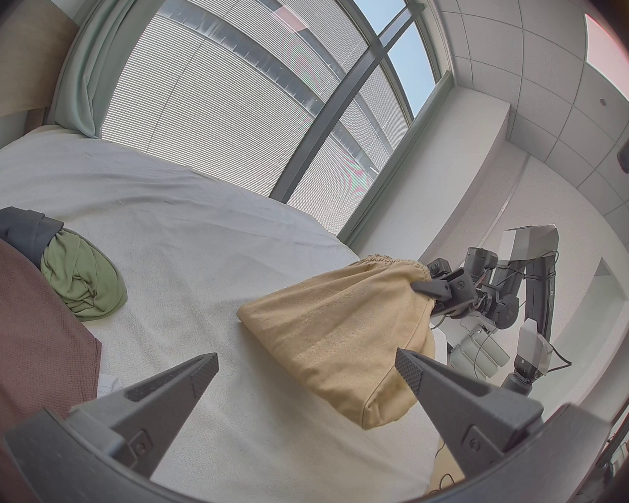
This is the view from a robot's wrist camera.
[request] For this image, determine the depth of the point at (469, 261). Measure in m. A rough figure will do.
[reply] 0.29m
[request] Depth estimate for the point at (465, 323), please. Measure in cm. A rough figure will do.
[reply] 209cm
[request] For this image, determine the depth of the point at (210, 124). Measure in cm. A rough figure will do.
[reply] 90cm
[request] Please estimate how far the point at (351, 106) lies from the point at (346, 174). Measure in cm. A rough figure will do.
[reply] 63cm
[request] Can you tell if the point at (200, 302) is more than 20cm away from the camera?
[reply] yes
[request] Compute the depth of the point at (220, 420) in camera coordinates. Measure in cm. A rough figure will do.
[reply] 14cm
